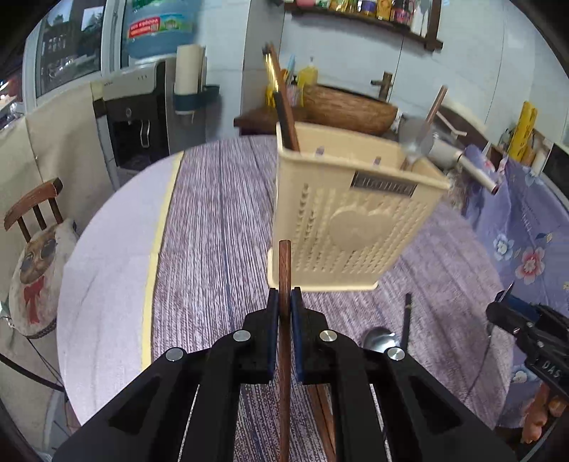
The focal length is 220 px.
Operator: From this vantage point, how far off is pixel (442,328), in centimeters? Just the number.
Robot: 21.0
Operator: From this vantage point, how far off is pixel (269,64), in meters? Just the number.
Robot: 0.132
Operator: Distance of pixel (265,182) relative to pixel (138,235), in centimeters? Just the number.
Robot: 22.7
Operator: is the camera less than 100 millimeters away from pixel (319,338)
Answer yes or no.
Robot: Yes
